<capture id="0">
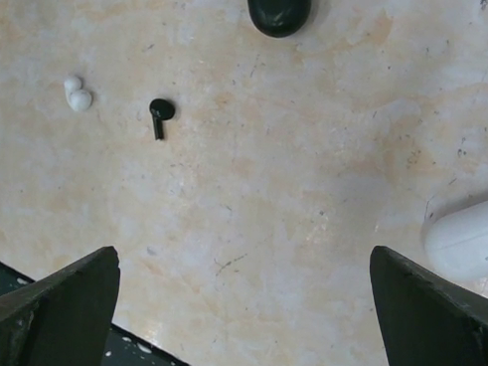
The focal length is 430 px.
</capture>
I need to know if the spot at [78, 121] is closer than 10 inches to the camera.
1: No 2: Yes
1
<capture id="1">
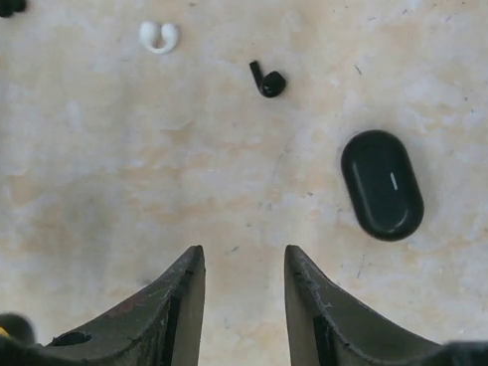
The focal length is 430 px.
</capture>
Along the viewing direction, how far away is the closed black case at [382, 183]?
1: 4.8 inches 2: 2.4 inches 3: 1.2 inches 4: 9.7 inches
4
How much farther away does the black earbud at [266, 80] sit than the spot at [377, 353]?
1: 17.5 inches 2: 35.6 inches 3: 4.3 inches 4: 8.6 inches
4
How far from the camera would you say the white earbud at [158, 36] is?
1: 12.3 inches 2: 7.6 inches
1
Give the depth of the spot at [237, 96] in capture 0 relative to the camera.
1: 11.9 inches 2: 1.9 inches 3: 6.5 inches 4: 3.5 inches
1
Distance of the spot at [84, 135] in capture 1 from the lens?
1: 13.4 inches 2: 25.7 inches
1
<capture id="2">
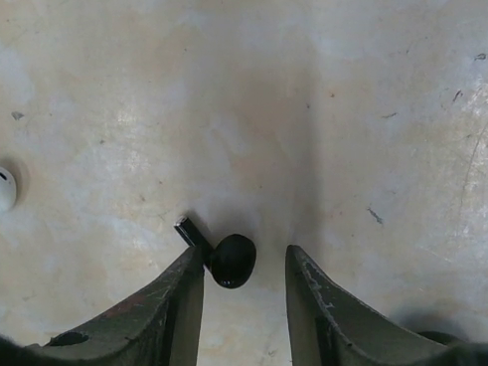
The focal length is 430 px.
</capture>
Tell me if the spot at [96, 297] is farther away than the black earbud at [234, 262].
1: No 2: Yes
2
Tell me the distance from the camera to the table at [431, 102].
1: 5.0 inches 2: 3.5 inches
1
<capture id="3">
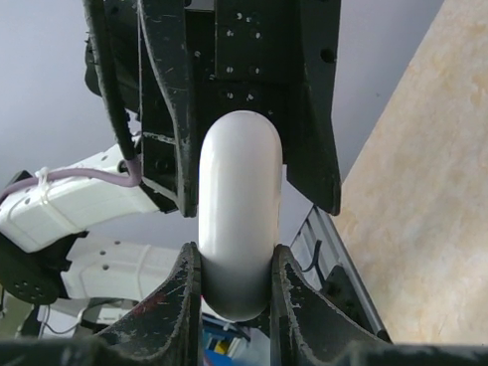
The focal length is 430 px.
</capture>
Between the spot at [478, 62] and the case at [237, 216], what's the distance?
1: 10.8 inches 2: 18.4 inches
2
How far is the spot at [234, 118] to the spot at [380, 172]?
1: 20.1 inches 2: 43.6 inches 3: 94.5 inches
1
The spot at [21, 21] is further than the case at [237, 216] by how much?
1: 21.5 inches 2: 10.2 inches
1
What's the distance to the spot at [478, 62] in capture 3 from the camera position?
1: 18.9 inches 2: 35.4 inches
1
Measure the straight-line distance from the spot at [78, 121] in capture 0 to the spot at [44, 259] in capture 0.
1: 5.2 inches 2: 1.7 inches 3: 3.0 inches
1
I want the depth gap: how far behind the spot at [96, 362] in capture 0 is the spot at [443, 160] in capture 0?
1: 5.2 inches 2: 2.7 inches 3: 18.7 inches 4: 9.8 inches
1
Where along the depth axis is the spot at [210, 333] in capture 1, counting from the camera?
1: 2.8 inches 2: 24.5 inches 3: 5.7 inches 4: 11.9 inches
4
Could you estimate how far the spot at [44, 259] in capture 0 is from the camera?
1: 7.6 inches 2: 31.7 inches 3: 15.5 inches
3
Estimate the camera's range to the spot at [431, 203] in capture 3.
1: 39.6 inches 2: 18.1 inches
2
